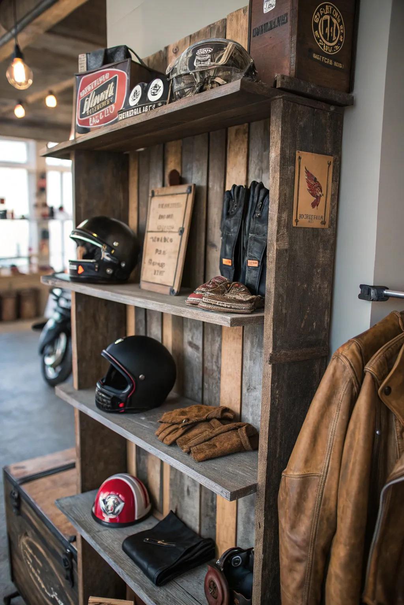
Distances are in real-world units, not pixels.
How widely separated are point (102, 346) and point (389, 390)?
157 cm

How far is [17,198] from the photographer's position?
34.9 feet

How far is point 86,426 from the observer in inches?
94.7

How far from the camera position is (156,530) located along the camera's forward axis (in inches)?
81.4

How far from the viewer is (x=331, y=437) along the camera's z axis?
1247 millimetres

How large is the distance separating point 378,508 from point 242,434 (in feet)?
1.69

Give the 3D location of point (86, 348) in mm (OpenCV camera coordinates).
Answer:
(-563, 225, 2389)

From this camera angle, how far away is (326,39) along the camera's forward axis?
52.8 inches

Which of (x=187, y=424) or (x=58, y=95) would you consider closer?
(x=187, y=424)

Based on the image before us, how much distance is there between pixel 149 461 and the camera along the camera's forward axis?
7.88 ft

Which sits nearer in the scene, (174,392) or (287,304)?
(287,304)

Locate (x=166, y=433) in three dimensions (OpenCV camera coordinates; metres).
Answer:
(-0.13, 0.46, 1.72)

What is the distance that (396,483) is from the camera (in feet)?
3.89

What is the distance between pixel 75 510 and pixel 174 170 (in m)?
1.58

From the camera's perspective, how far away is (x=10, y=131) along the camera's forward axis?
9250mm

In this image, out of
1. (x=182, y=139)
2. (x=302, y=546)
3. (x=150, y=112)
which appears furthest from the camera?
(x=182, y=139)

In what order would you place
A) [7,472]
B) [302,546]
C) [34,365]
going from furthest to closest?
[34,365], [7,472], [302,546]

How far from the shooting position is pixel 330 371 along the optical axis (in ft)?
4.12

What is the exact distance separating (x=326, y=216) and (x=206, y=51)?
0.57 metres

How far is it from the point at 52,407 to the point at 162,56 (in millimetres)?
4328

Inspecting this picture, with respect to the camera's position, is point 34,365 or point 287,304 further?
point 34,365

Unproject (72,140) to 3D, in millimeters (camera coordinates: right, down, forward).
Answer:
(-549, -684, 2076)

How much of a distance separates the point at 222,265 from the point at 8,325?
8.71 m
